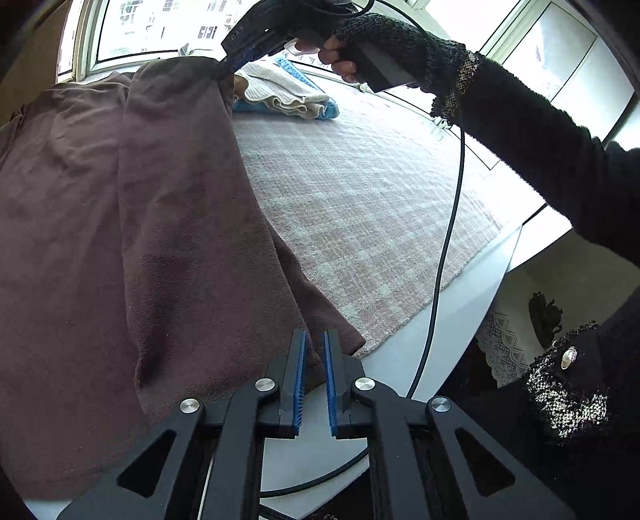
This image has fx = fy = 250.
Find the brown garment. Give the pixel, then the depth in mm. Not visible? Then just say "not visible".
[140, 240], 132 millimetres

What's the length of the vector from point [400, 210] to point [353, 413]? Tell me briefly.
Around 308 millimetres, point to point.

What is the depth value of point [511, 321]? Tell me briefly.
Point [511, 321] sits about 584 millimetres away.

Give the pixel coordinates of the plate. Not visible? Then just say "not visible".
not visible

